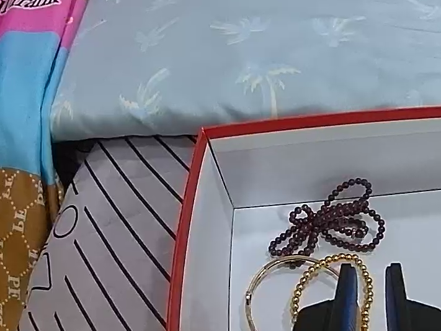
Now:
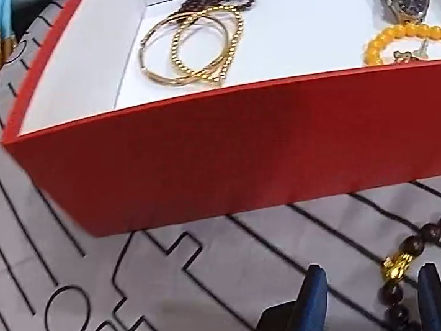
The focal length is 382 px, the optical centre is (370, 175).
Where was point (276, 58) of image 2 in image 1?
out of view
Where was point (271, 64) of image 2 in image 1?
out of view
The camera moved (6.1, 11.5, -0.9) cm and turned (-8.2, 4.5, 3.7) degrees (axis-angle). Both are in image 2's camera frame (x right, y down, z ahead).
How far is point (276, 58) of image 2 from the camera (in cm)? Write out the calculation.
In image 1: out of view, so can't triangulate
Depth by eye: about 19.2 cm
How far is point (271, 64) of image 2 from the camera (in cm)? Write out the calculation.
In image 1: out of view, so can't triangulate
Depth by eye: about 18.9 cm
